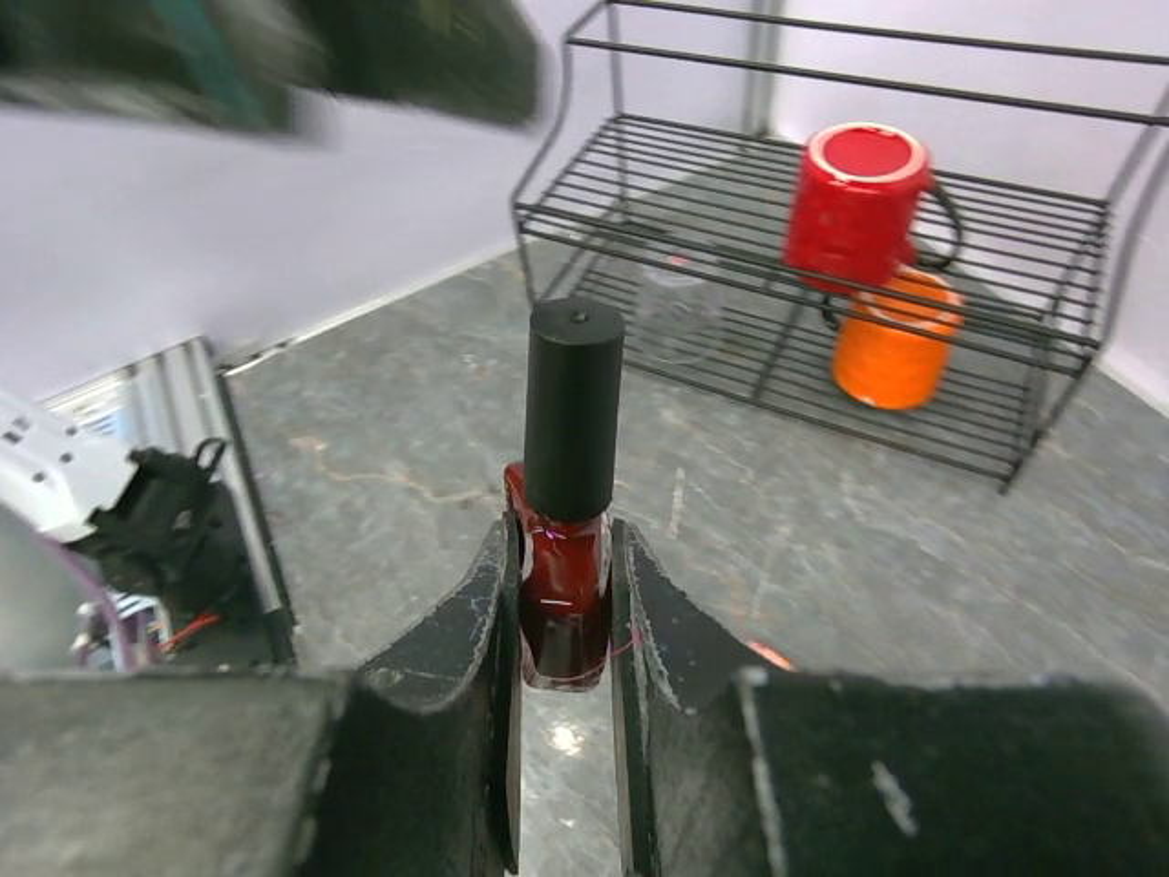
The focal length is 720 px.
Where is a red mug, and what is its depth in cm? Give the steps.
Pixel: (866, 174)
Edges: (839, 125), (884, 283)
Span in pixels = √((884 − 839)² + (283 − 125)²) = 164 px
Real span ≈ 11.3 cm
Depth = focal length × real span ÷ span in pixels = 720 × 11.3 ÷ 164 = 49.6 cm
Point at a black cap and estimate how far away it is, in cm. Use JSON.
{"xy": [578, 333], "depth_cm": 10.4}
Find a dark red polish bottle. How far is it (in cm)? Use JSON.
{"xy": [561, 483], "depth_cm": 11.9}
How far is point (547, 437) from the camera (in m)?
0.114
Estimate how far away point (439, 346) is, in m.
0.726
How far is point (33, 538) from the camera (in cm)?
63.2
